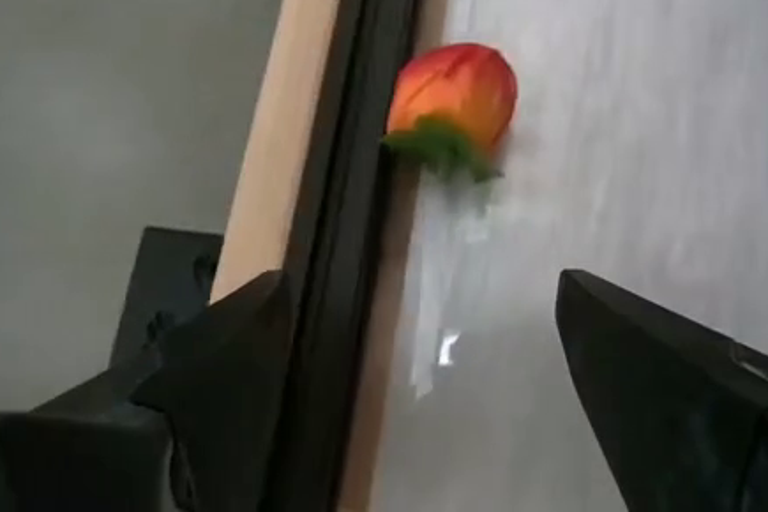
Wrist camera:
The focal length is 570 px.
How should the gripper move sideways to line up with the black rail near [362, 175]: to the left or to the right? Return JSON.
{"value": "left"}
Is the green stalk near [444, 149] within 4 centimeters of the line the gripper points along? Return JSON.
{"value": true}
